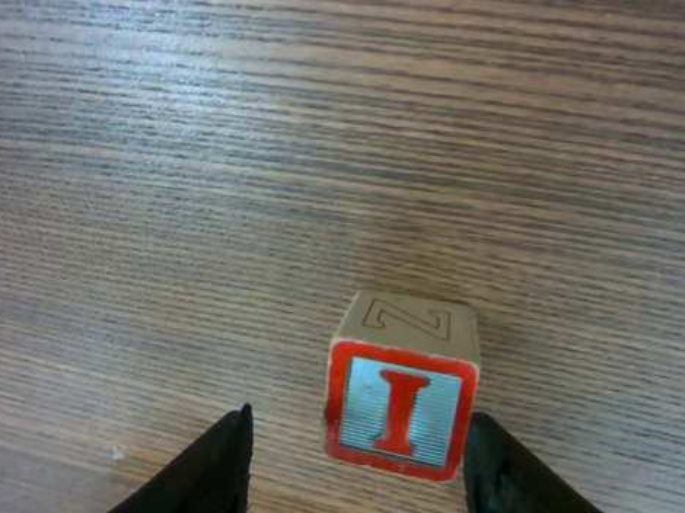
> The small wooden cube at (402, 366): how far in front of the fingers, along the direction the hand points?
5 mm
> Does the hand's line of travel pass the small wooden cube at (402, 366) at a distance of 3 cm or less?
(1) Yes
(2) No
1
